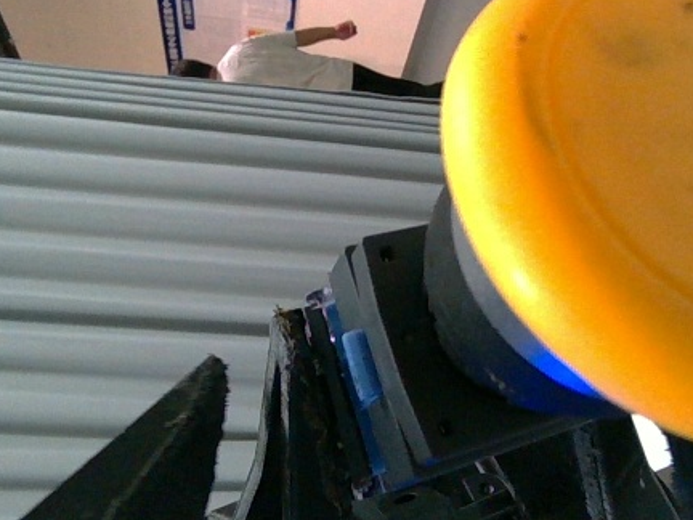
> I'd like to know the distance between the spot at pixel (198,483) and the spot at pixel (530,480). In inches, please. A rough figure will do. Don't use digits.
Three inches.
> Which has the lower depth value, the spot at pixel (557,512) or the spot at pixel (286,387)?
The spot at pixel (286,387).
> Tell me whether the spot at pixel (93,517) is closer to the camera than the spot at pixel (198,483). Answer yes or no.
Yes.
> Let me know the depth of the spot at pixel (530,480). In inches, please. A rough figure will do. Don't use digits.
Five inches.
> Camera distance of the spot at pixel (185,419)? In inches, please. A rough figure will do. Don't use digits.
Three inches.
> In this picture, how far from the camera is the spot at pixel (348,308)? In inches, please. A rough figure will do. Don't use digits.
Four inches.
> What is the true 3D distance from the spot at pixel (185,419) to the spot at pixel (348,308)? In inches, please. A rough figure will do. Don't use digits.
One inch.
